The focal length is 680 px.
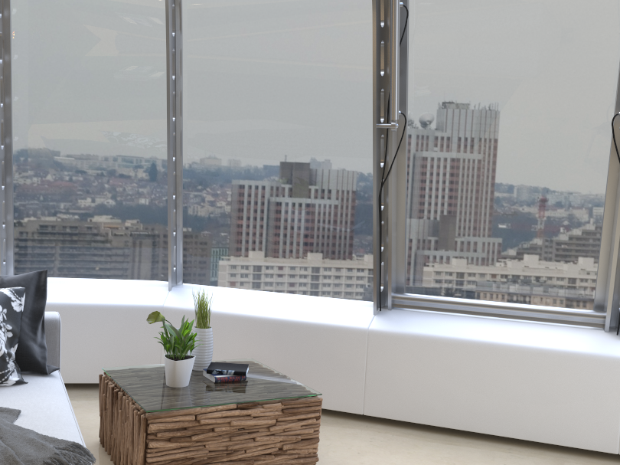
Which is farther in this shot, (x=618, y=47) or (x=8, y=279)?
(x=618, y=47)

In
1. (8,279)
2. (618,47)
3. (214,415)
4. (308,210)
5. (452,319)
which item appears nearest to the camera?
(214,415)

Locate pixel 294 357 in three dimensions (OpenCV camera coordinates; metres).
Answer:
(-0.11, 0.86, 4.65)

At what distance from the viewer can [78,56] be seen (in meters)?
4.77

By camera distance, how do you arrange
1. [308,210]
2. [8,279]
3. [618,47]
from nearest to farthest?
1. [8,279]
2. [618,47]
3. [308,210]

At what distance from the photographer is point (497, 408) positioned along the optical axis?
14.0 feet

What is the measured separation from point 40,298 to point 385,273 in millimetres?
2335

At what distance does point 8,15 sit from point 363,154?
260 cm

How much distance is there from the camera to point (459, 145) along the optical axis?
4489 millimetres

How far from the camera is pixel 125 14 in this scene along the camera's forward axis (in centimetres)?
475

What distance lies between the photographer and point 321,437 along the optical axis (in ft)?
13.7

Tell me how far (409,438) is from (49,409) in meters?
2.25

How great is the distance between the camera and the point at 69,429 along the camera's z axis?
2.78 meters

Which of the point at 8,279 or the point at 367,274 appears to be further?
the point at 367,274

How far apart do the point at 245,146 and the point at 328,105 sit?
708 millimetres

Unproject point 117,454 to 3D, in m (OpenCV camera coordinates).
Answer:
(-0.99, 1.14, 3.45)

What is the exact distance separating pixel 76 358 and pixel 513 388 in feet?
9.85

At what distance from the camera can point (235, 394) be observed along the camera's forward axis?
3485mm

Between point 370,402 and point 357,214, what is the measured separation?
1305 mm

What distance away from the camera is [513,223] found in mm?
4531

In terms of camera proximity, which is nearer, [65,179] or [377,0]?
[377,0]

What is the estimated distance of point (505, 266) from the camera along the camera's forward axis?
4634 mm

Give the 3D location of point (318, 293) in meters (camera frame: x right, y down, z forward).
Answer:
(0.06, 0.46, 5.13)
